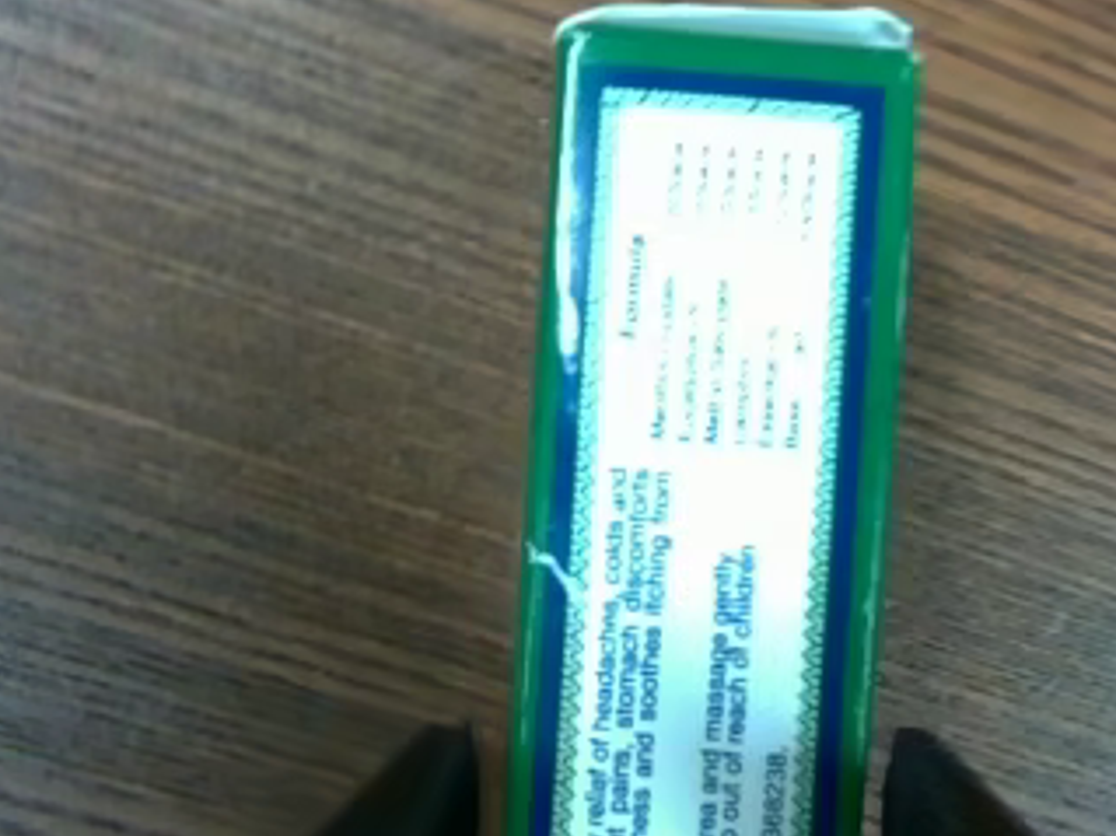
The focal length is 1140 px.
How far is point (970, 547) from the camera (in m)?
0.12
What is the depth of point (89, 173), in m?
0.10
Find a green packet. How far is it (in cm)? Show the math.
Position in the image: (725, 281)
Opposite edges: (530, 492), (886, 516)
Size in the image = √((886 - 530)² + (516 - 492)²) = 357 px
True size ≈ 2.5 cm
Distance = focal length × true size / size in the image = 1140 × 2.5 / 357 = 8.0 cm
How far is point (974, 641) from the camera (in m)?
0.12
